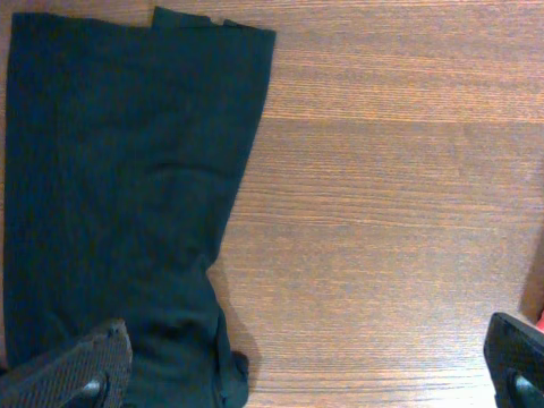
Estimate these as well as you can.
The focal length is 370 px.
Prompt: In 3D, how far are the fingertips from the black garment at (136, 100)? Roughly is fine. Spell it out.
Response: Thirty-five centimetres.

